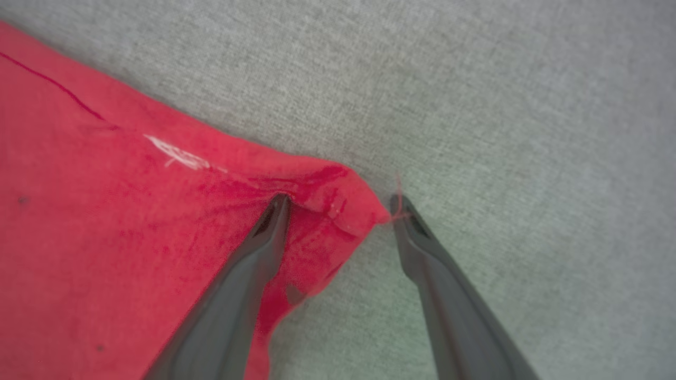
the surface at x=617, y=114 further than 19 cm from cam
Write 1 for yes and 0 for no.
0

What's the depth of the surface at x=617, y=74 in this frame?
8.4 cm.

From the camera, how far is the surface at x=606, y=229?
9.1 cm.

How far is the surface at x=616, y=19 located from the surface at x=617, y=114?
3.2 cm.

